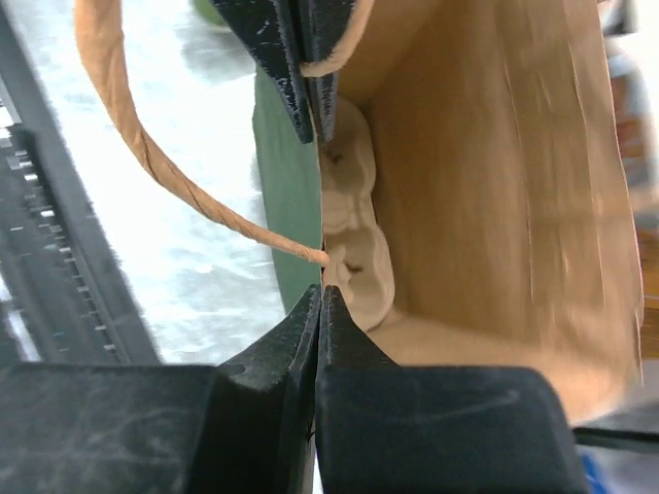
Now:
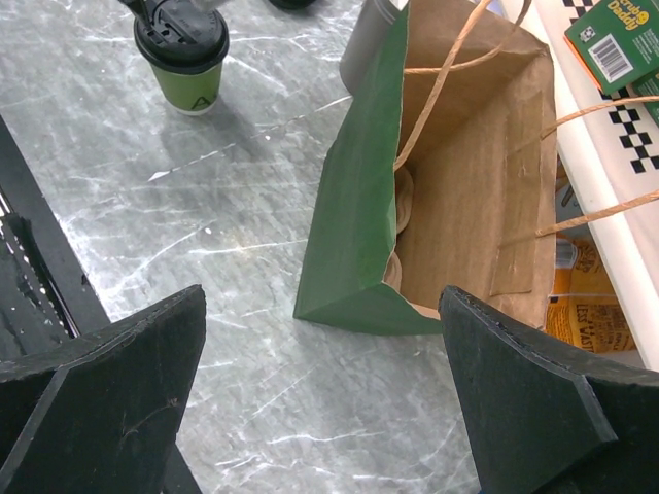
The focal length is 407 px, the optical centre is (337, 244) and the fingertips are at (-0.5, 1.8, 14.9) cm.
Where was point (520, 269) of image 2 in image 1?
[575, 265]
